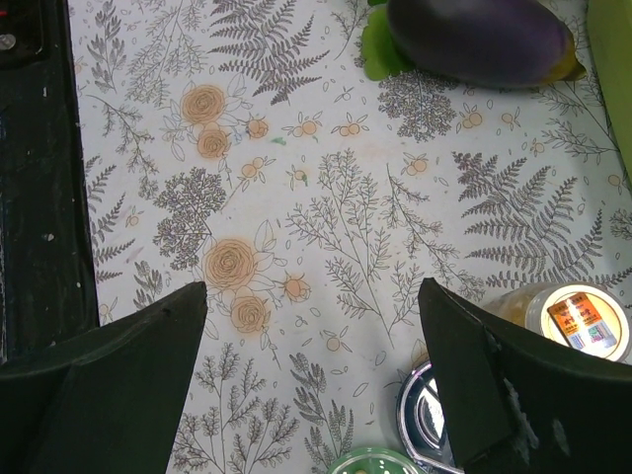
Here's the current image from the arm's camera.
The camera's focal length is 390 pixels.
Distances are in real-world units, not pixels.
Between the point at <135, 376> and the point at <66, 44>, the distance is 41 cm.
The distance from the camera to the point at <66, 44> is 37 cm.
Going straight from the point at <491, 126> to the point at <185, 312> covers 28 cm.
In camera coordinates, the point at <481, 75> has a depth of 28 cm.
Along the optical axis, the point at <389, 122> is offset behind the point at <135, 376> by 22 cm.
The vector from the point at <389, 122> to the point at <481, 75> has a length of 7 cm.
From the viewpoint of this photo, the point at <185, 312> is 12 cm away.
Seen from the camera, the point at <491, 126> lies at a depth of 30 cm.
